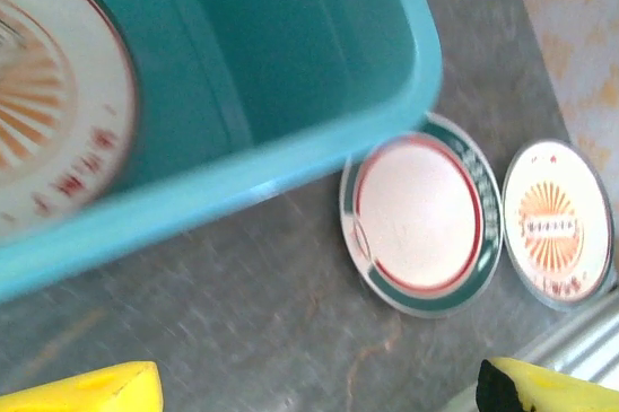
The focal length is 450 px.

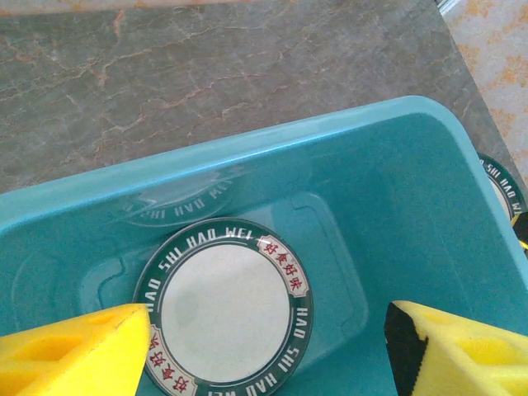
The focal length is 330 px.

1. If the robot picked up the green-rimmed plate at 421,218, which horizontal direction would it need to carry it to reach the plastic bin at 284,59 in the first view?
left
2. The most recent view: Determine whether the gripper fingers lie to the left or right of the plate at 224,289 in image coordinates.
right
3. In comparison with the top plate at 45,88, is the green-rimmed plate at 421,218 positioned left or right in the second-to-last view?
right
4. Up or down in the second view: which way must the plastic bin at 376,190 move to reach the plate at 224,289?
down
